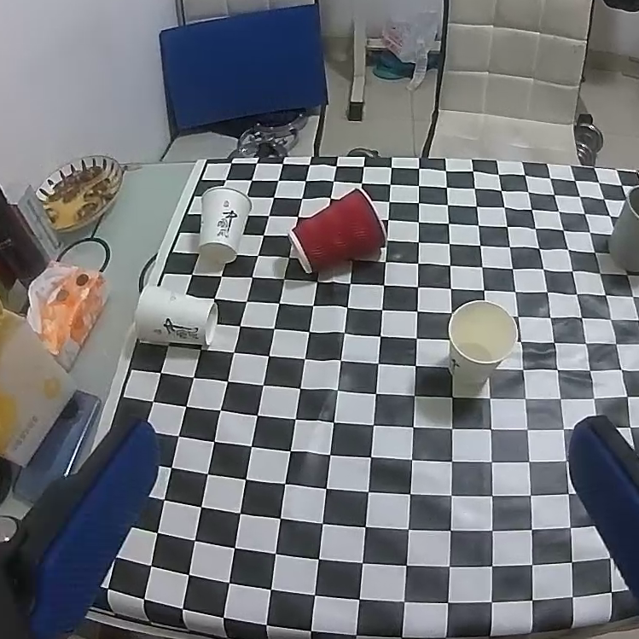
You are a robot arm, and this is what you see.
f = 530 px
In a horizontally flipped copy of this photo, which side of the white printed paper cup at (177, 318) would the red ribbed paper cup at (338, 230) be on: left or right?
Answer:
Left
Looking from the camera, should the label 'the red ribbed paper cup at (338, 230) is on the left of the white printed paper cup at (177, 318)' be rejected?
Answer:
Yes
